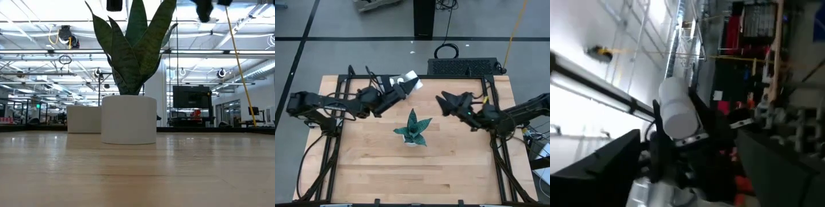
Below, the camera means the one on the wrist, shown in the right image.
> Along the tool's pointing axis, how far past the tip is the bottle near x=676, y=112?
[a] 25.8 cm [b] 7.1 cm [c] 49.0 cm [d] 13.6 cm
b
